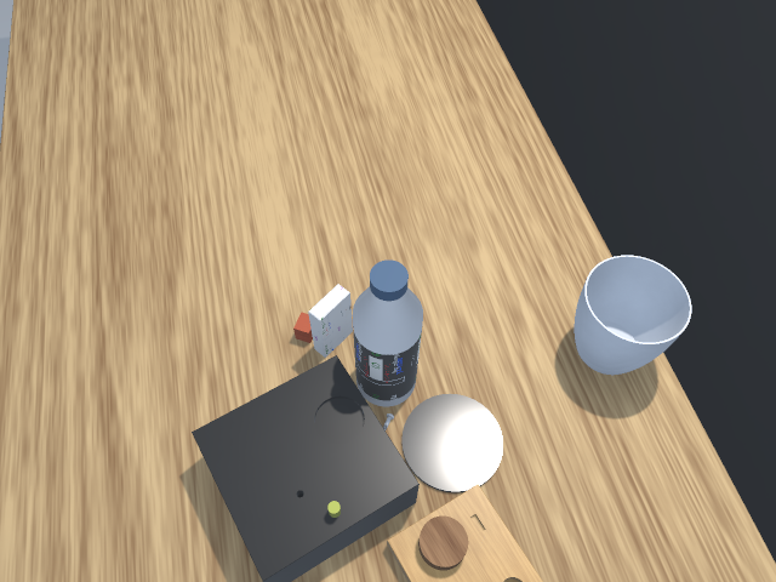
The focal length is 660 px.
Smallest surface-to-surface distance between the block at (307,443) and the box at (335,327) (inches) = 1.2
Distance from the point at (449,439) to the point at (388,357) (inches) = 4.9
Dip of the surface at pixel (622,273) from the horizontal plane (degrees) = 86
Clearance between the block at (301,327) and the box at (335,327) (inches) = 0.3
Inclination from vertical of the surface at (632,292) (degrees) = 10
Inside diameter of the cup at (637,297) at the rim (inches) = 3.7
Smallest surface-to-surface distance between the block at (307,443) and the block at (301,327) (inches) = 2.1
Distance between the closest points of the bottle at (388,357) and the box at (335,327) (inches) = 1.3
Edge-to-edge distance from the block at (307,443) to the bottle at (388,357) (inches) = 0.5
